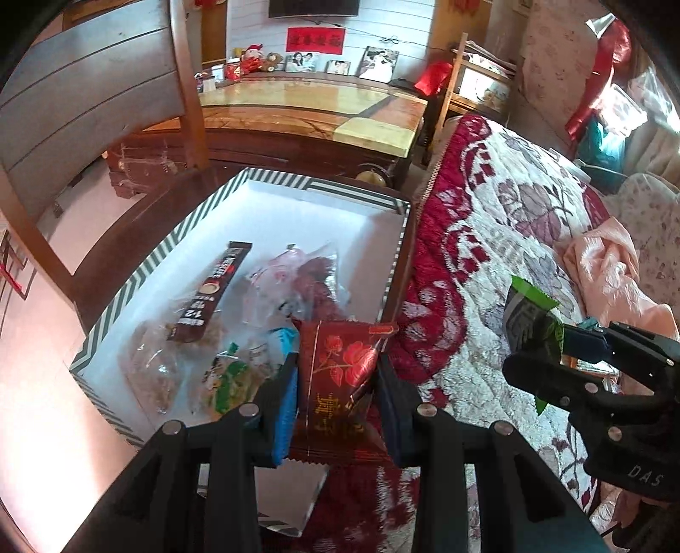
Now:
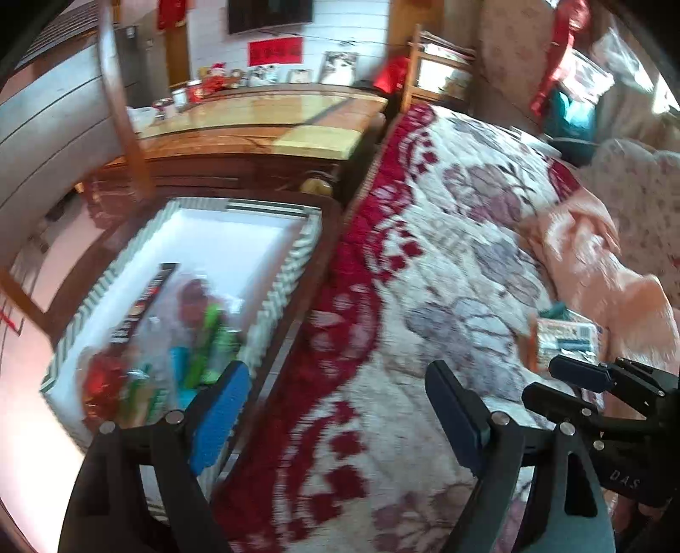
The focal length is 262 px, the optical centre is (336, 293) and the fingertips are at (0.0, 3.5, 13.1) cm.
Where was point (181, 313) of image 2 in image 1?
[293, 293]
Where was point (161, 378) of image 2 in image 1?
[260, 362]
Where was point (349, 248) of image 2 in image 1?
[425, 245]
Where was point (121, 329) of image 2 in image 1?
[191, 309]
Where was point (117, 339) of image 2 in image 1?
[187, 320]
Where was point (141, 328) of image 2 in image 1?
[218, 308]
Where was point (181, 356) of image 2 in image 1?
[288, 339]
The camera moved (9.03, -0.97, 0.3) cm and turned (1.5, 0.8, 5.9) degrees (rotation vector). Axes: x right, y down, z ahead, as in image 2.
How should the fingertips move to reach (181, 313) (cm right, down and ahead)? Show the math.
In image 1: (293, 293)
Lens distortion: too large to triangulate
Depth ≈ 18.1 cm
Right of the camera ≈ -12.3 cm
Down from the camera ≈ 1.5 cm
Offset = (right, down, depth) - fingertips = (-12.3, 1.5, 18.1) - (0.0, 3.5, 13.1) = (-12.3, -2.0, 5.0) cm
Between the fingers? no
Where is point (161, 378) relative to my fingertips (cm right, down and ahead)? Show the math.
In image 1: (260, 362)
Lens distortion: too large to triangulate
Depth ≈ 16.5 cm
Right of the camera ≈ -13.8 cm
Down from the camera ≈ 6.7 cm
Offset = (right, down, depth) - fingertips = (-13.8, 6.7, 16.5) - (0.0, 3.5, 13.1) = (-13.8, 3.2, 3.4) cm
Between the fingers? no
